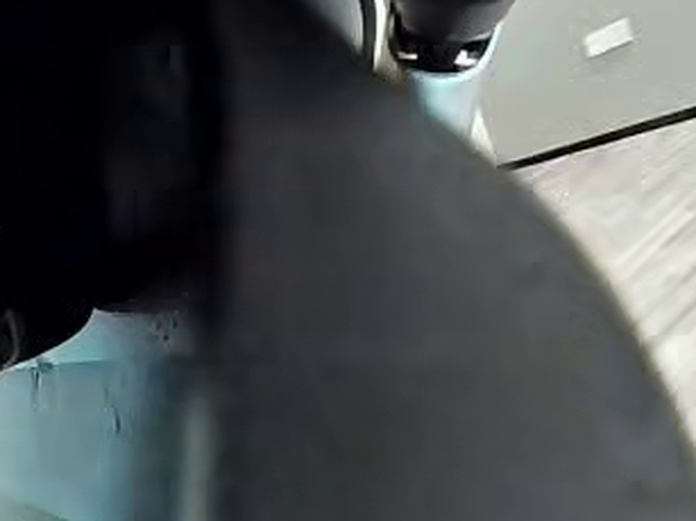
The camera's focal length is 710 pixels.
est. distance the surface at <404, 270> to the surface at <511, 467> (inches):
0.9
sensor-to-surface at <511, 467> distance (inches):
2.7
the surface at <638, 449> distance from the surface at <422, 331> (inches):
0.9
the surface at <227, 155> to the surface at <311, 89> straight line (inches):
0.4
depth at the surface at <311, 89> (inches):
3.0
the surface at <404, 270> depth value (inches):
3.0
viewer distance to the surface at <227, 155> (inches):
3.0
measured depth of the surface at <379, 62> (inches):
4.1
